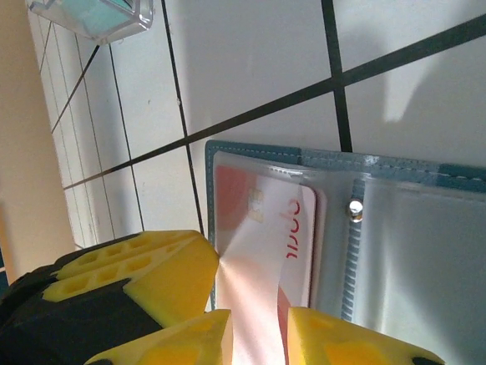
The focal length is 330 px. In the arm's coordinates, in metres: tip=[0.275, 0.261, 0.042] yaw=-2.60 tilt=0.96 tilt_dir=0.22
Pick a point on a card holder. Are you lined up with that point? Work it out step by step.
Card holder: pixel (416, 263)
Where the gripper would land if lowered vertically: (314, 301)
Offset right in the image ≈ 0.028 m
Offset up in the image ≈ 0.020 m
Image right, in the arm's axes = (cos(yaw), sin(yaw)) = (cos(-2.60), sin(-2.60)) = (-0.857, -0.516)
Image up, in the arm's axes = (-sin(yaw), cos(yaw)) = (0.516, -0.857)
Move = offset right * image right + offset up * image up = 0.028 * (-0.857, -0.516) + 0.020 * (0.516, -0.857) = (-0.014, -0.032) m
Goal = tip + move = (0.275, 0.261) + (-0.014, -0.032) = (0.261, 0.229) m
Distance to move = sqrt((-0.014)^2 + (-0.032)^2) = 0.035 m
Lined up (within 0.02 m)? 0.035 >= 0.02, so no
